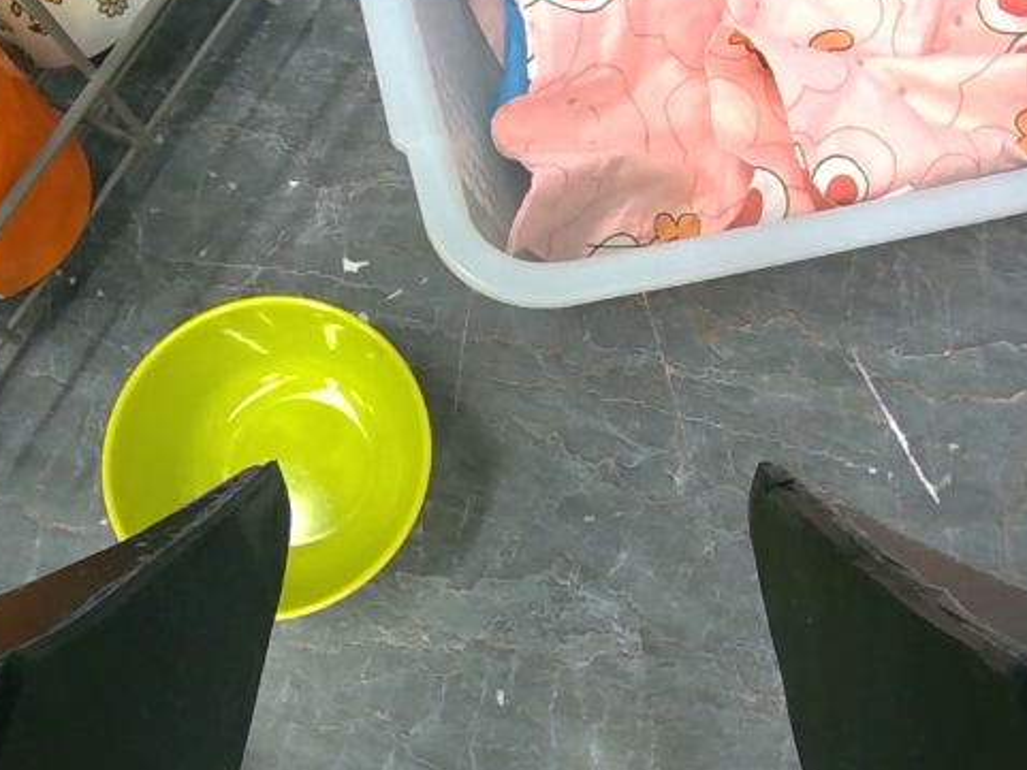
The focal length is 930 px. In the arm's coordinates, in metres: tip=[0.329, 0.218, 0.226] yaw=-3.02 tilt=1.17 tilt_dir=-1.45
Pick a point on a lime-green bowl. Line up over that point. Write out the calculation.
Lime-green bowl: at (270, 382)
Going straight down, the gripper lands at: (520, 581)
Offset right in the image ~ -0.098 m
Offset up in the image ~ 0.075 m
Image right, in the arm's axes = (cos(yaw), sin(yaw)) = (cos(-3.02), sin(-3.02)) = (-0.993, -0.121)
Image up, in the arm's axes = (-sin(yaw), cos(yaw)) = (0.121, -0.993)
Move = offset right * image right + offset up * image up = -0.098 * (-0.993, -0.121) + 0.075 * (0.121, -0.993) = (0.106, -0.063) m
New position = tip + move = (0.329, 0.218) + (0.106, -0.063) = (0.435, 0.155) m
Length of the move = sqrt(0.106**2 + (-0.063)**2) = 0.123 m
Lined up before moving (within 0.02 m)? 0.123 >= 0.02, so no
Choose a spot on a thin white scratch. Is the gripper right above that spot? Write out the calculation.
Thin white scratch: at (855, 355)
Going straight down, the gripper lands at: (520, 581)
Offset right in the image ~ 0.137 m
Offset up in the image ~ 0.091 m
Image right, in the arm's axes = (cos(yaw), sin(yaw)) = (cos(-3.02), sin(-3.02)) = (-0.993, -0.121)
Image up, in the arm's axes = (-sin(yaw), cos(yaw)) = (0.121, -0.993)
Move = offset right * image right + offset up * image up = 0.137 * (-0.993, -0.121) + 0.091 * (0.121, -0.993) = (-0.125, -0.107) m
New position = tip + move = (0.329, 0.218) + (-0.125, -0.107) = (0.204, 0.111) m
Length of the move = sqrt((-0.125)**2 + (-0.107)**2) = 0.165 m
Lined up (within 0.02 m)? 0.165 >= 0.02, so no
